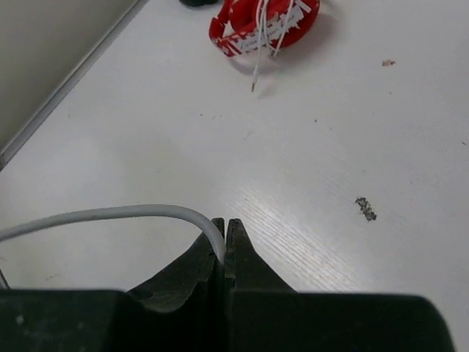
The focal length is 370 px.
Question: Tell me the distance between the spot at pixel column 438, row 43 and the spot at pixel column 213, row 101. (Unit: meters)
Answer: Just about 0.286 meters.

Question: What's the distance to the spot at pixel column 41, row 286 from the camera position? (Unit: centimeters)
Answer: Maybe 51.2 centimeters.

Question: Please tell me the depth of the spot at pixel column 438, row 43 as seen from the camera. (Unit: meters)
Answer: Approximately 0.416 meters.

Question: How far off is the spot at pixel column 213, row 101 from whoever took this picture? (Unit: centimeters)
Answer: About 51.7 centimeters from the camera.

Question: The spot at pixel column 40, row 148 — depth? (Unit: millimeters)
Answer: It's 634 millimeters away.

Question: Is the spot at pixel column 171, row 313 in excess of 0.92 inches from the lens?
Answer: Yes.

